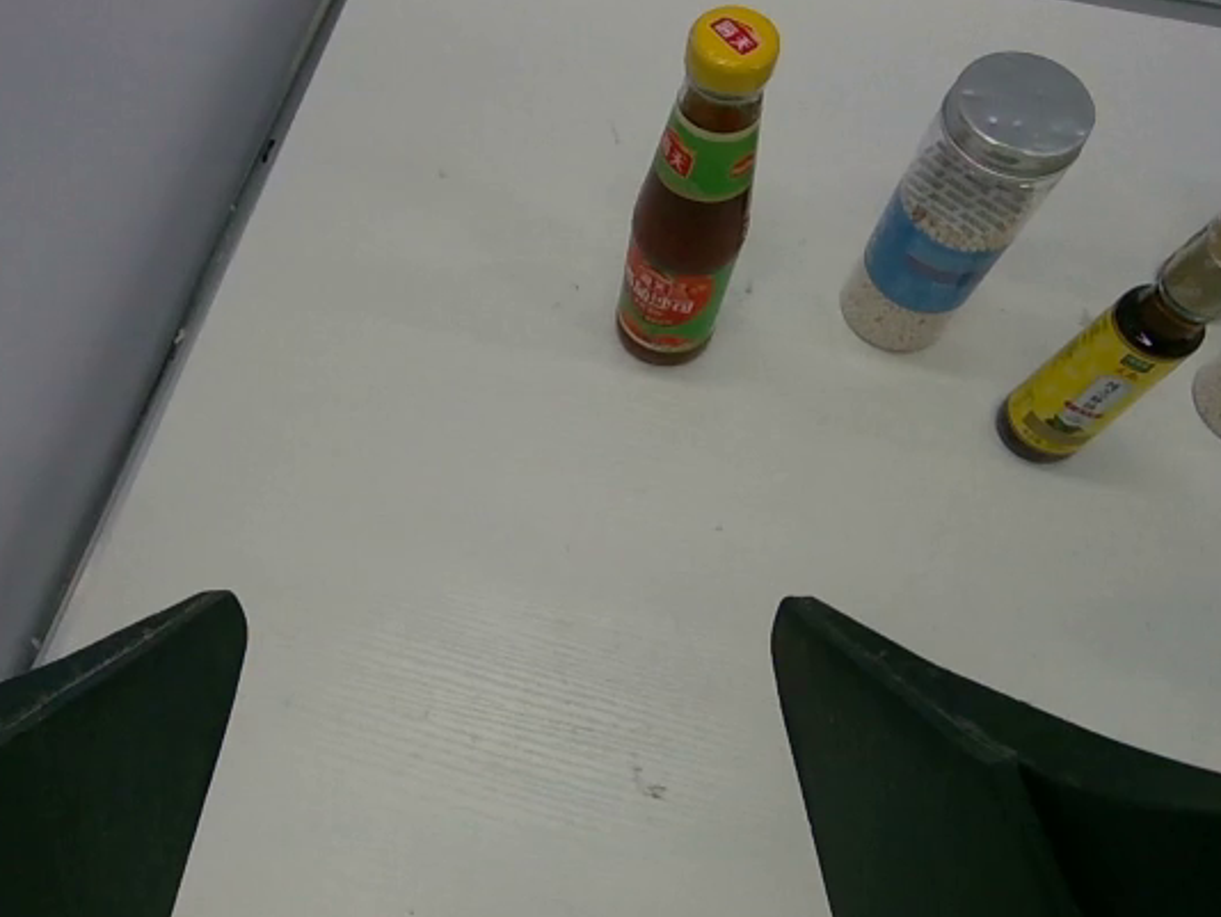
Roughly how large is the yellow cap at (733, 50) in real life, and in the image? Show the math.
Actual size ≈ 3.0 cm
Edge pixels: (689, 43), (775, 57)
Size in pixels = √((775 - 689)² + (57 - 43)²) = 87 px
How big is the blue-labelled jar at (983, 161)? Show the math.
Actual size ≈ 15.1 cm
Edge pixels: (853, 331), (1058, 65)
Size in pixels = √((1058 - 853)² + (331 - 65)²) = 336 px
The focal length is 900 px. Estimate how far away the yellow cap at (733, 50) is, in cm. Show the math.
Distance from the camera = focal length · actual size / size in pixels = 900 · 3.0 / 87 = 31.0 cm
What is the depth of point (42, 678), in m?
0.101
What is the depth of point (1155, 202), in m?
0.517
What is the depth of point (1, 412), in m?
0.412
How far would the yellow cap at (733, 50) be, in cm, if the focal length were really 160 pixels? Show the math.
Distance from the camera = focal length · actual size / size in pixels = 160 · 3.0 / 87 = 5.5 cm
